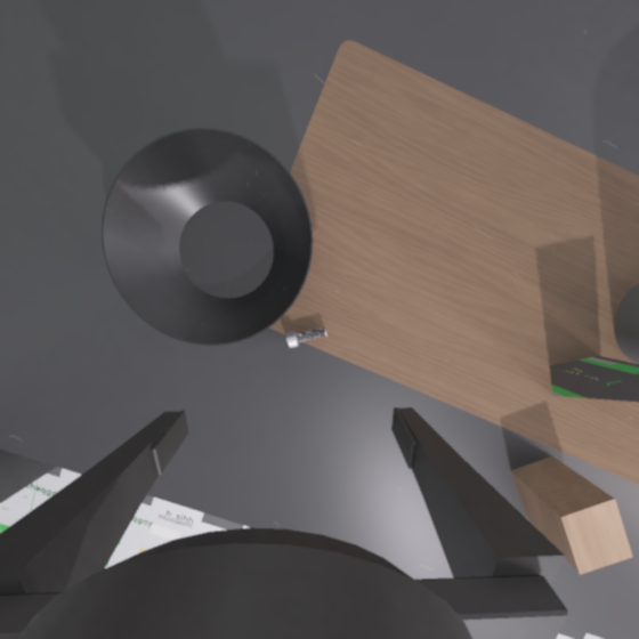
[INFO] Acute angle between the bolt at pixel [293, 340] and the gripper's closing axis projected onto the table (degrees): 13 degrees
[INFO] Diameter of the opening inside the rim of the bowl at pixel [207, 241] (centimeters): 12.8cm
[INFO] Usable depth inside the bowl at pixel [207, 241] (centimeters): 3.0cm
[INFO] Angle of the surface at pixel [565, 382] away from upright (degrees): 0 degrees
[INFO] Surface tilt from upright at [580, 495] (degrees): 0 degrees
